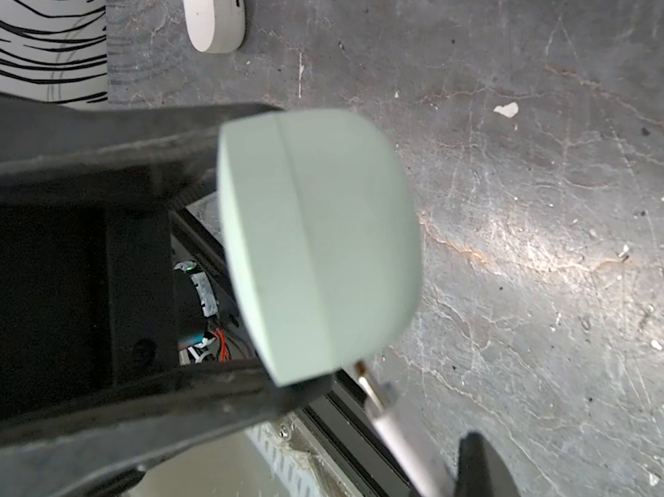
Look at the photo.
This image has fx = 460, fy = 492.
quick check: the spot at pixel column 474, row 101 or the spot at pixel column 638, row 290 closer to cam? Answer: spot at pixel column 638, row 290
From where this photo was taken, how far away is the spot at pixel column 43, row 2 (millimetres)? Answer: 654
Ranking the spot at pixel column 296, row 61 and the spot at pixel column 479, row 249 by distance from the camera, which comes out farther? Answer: spot at pixel column 296, row 61
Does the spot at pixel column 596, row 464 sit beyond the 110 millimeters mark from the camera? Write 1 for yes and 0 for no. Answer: 1
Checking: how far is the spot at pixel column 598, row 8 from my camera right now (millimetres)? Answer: 154
